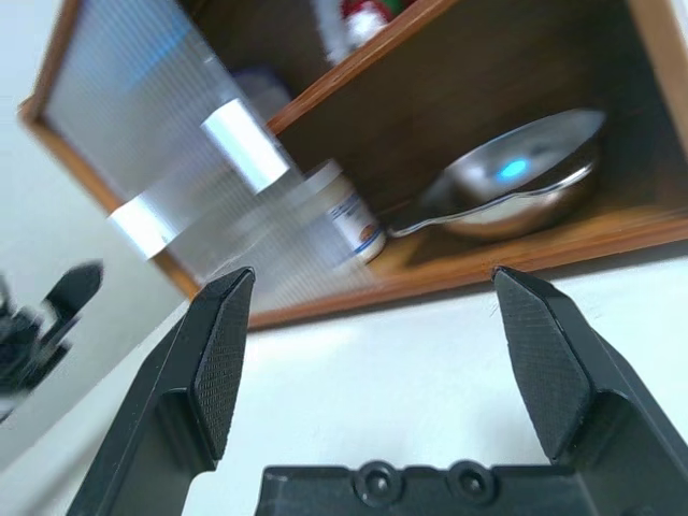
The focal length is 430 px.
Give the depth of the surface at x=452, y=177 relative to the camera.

36.4 cm

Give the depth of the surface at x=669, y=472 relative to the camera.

6.2 cm

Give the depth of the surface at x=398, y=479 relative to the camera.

6.5 cm

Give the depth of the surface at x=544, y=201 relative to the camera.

24.5 cm

